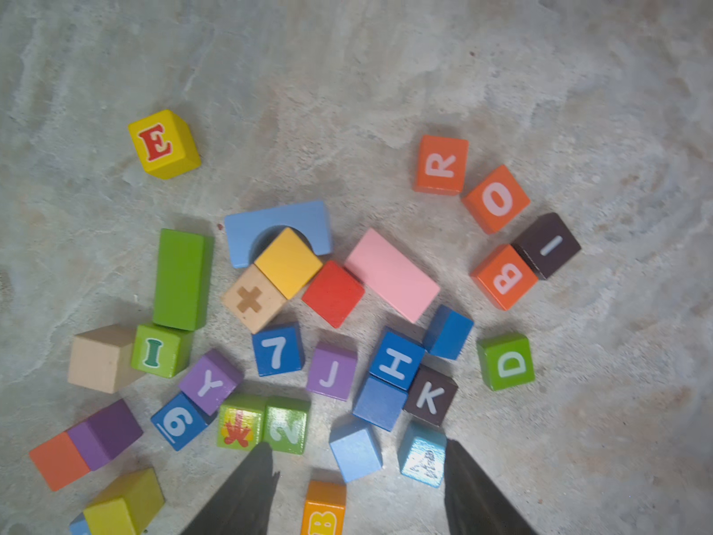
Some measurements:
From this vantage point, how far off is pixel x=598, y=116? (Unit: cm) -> approximately 19.5 cm
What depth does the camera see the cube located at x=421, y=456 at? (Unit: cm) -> approximately 19.2 cm
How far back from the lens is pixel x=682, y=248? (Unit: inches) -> approximately 7.8 in
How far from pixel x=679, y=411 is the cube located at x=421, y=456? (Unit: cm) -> approximately 18.9 cm
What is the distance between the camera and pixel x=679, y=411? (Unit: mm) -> approximately 204 mm
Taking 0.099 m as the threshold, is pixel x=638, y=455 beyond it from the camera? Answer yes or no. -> yes
